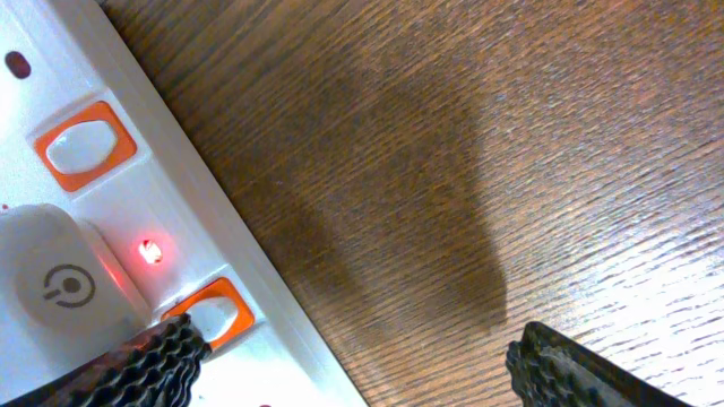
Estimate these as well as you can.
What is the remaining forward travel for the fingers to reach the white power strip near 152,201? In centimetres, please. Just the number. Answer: 1.3
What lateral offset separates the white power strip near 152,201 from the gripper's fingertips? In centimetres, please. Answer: left by 5.3
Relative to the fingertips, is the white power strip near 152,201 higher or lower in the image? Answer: higher
